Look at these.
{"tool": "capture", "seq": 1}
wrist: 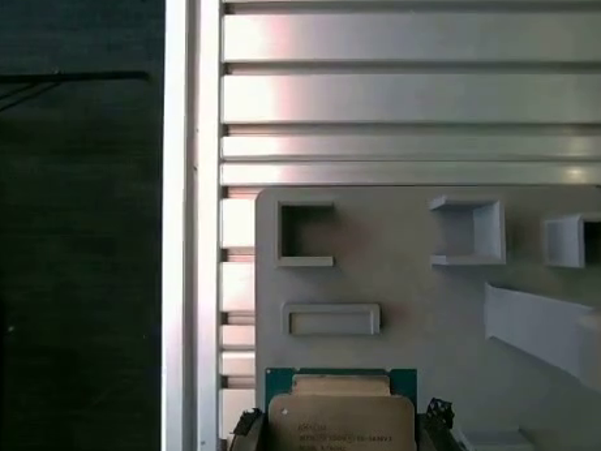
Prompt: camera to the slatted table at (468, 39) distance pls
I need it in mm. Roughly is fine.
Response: 325

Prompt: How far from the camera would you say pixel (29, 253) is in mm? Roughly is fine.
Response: 1174

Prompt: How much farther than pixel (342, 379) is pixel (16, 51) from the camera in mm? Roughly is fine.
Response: 1040

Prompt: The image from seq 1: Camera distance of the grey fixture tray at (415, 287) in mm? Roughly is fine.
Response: 315

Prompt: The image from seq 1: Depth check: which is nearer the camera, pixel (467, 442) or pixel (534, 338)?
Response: pixel (534, 338)

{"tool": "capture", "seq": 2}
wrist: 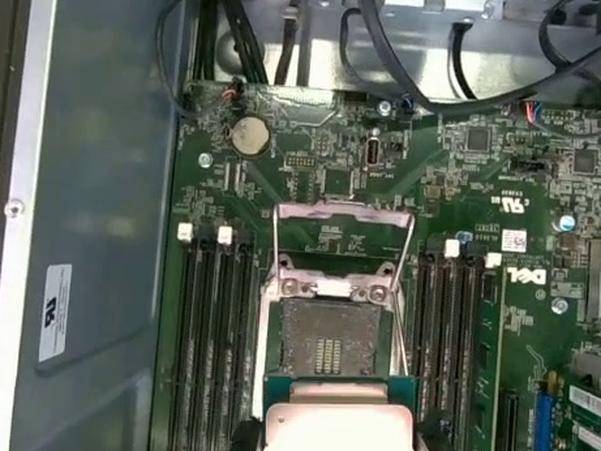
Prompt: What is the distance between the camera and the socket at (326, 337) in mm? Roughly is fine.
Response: 272

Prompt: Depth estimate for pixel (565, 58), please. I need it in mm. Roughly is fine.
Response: 264

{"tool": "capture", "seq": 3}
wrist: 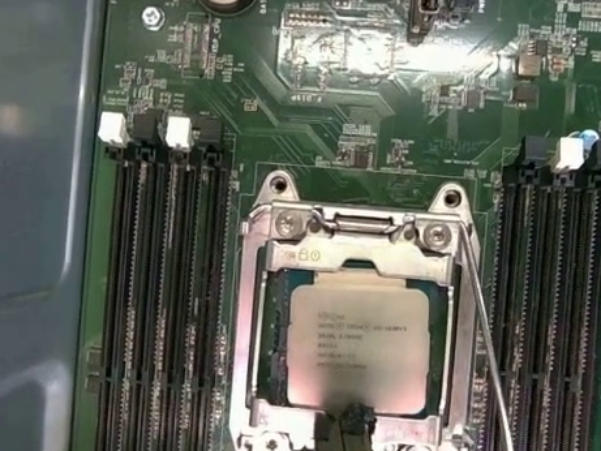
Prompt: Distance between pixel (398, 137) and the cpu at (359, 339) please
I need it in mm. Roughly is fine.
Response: 66

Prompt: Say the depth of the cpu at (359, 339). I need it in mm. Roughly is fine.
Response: 160

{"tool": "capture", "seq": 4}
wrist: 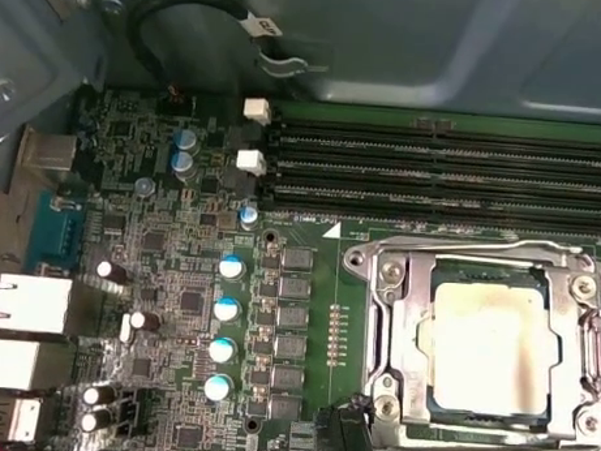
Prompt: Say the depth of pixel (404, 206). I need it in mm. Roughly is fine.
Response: 197

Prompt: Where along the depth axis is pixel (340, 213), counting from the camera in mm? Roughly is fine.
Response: 197

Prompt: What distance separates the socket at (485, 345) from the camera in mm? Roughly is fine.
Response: 177

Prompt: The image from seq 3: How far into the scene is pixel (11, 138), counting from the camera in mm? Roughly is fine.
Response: 136

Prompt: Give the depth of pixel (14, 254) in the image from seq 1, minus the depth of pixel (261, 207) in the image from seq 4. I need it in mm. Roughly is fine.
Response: 979

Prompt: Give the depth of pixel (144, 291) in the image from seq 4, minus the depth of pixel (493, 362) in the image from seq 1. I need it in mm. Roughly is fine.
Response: -122

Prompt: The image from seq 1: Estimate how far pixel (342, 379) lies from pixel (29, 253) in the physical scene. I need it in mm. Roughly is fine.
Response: 1190

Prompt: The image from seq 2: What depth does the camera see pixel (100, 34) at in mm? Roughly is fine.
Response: 178

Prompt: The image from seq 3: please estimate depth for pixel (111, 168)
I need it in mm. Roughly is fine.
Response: 171

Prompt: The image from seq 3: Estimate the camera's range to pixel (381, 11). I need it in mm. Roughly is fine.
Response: 170

